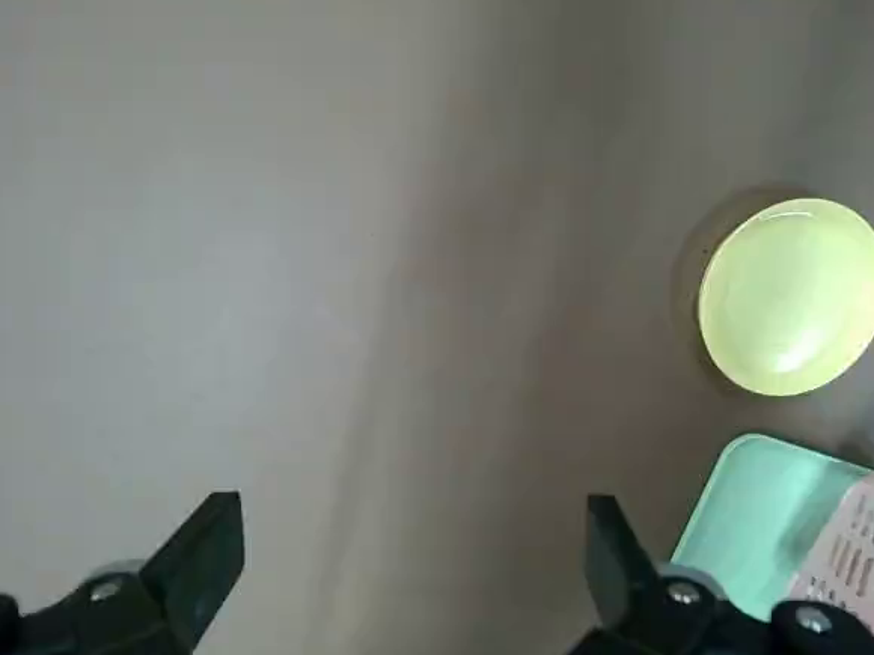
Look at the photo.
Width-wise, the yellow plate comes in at 18.5 centimetres.
